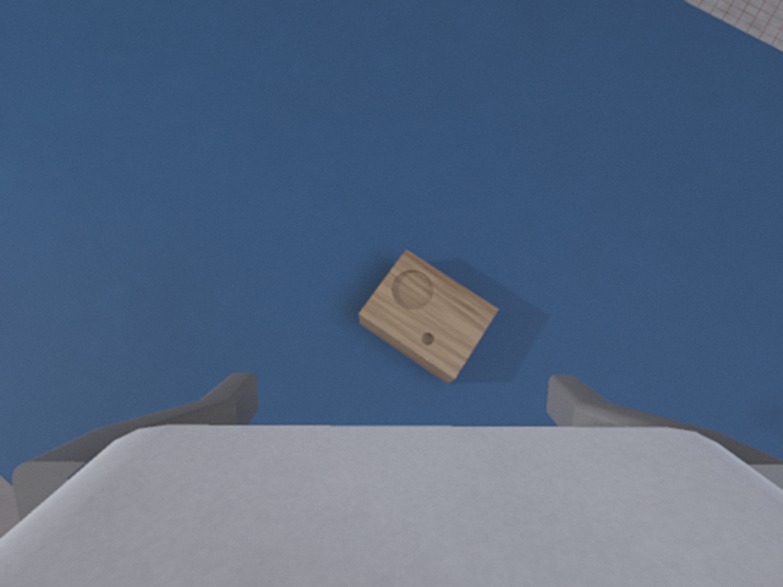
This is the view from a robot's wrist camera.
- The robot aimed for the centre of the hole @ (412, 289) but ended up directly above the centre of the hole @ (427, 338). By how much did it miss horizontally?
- 0.031 meters
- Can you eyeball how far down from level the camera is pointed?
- 73 degrees
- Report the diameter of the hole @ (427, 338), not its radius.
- 0.007 meters
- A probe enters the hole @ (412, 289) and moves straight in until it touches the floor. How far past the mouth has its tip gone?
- 0.003 meters
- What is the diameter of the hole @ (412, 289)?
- 0.025 meters
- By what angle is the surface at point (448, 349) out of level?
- 0 degrees
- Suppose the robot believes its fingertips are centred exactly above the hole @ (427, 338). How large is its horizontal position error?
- 0.047 meters
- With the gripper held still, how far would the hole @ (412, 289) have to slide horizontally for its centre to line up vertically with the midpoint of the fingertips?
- 0.072 meters
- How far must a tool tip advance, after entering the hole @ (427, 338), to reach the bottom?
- 0.004 meters
